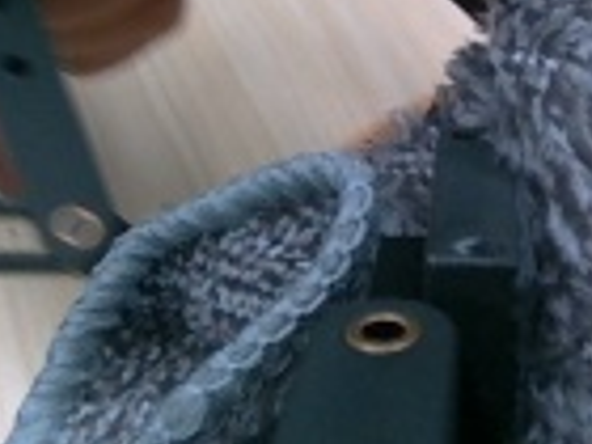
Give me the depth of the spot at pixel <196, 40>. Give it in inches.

It's 12.3 in away.

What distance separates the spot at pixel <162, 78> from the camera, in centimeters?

About 30.0 cm from the camera.

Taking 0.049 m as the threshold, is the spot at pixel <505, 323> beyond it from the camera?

yes

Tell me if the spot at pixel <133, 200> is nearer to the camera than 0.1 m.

no

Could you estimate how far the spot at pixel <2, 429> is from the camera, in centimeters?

About 22.6 cm.

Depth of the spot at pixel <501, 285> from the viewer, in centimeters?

I'd say 6.9 cm.

